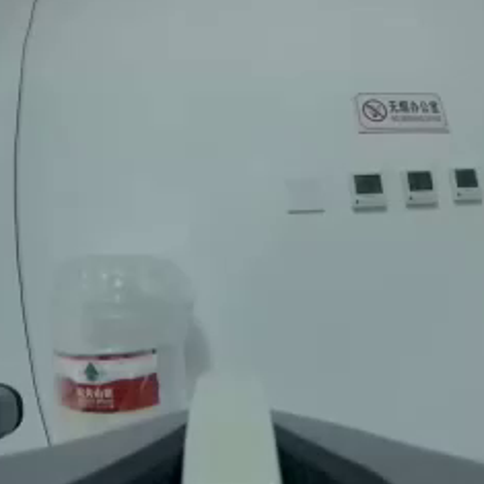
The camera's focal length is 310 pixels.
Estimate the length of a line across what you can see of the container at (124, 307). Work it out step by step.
Actual size ~ 23.0 cm
Opposite edges: (53, 347), (183, 349)
Size in pixels = sqrt((183 - 53)**2 + (349 - 347)**2) = 130 px
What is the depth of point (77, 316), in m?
0.480
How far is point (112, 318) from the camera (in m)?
0.480
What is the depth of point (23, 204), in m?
0.804
